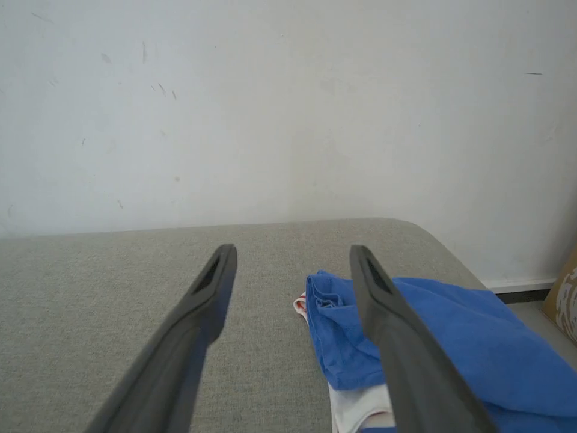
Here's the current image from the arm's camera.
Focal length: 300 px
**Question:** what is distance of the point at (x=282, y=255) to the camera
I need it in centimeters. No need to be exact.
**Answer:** 40 centimeters

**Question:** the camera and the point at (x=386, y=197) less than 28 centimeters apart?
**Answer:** no

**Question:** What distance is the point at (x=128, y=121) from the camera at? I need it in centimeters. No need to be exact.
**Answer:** 52 centimeters

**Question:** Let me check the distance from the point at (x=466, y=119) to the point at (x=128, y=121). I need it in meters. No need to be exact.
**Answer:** 0.62 meters

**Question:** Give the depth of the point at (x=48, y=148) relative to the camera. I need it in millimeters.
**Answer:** 538 millimeters

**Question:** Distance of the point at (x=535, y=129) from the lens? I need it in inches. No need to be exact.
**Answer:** 22 inches

